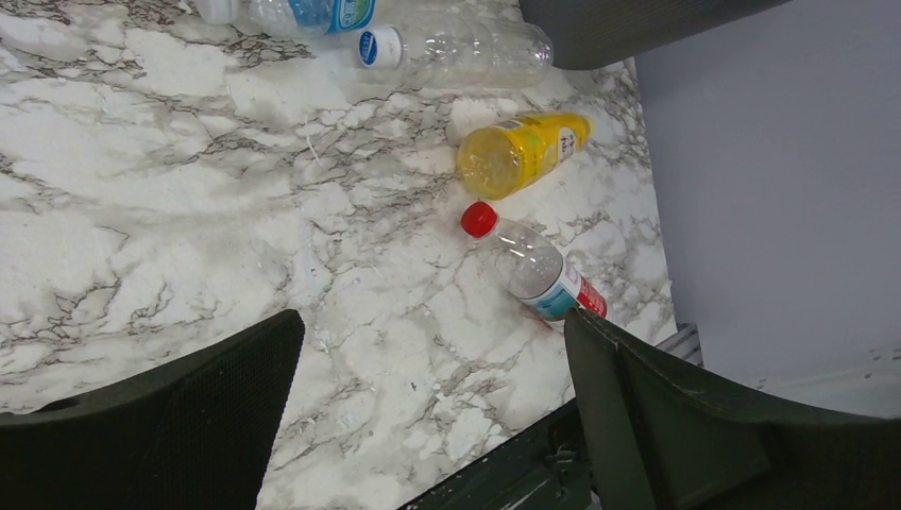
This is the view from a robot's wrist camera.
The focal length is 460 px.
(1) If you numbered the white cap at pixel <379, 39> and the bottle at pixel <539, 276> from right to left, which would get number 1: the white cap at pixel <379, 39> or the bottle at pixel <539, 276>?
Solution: The bottle
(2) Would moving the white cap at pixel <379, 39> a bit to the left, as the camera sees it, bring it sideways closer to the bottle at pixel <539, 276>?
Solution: No
